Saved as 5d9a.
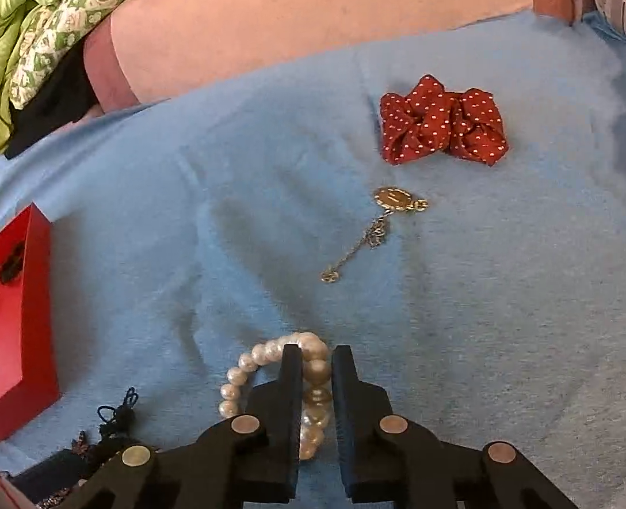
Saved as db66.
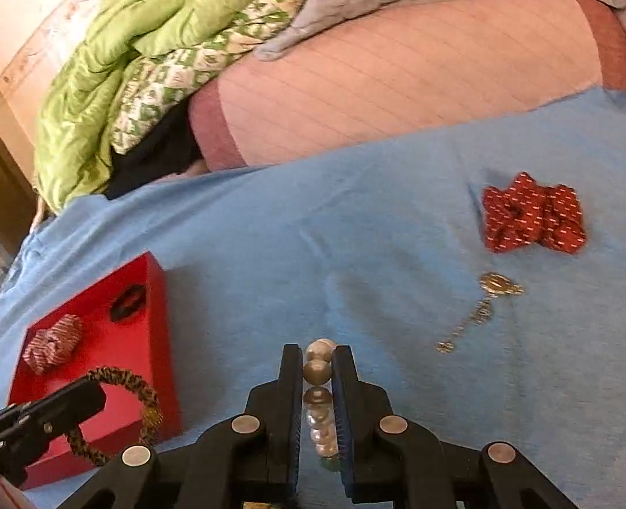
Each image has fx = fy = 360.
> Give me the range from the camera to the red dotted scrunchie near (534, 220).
approximately 23.0 cm
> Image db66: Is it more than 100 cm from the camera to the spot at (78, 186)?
no
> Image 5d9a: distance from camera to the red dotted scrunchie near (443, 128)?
approximately 20.3 cm
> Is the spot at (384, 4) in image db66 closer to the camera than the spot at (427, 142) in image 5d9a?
no
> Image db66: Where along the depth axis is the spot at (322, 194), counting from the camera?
approximately 42.4 cm
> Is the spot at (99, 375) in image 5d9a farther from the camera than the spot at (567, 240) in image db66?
no
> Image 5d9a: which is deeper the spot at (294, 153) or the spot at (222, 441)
the spot at (294, 153)
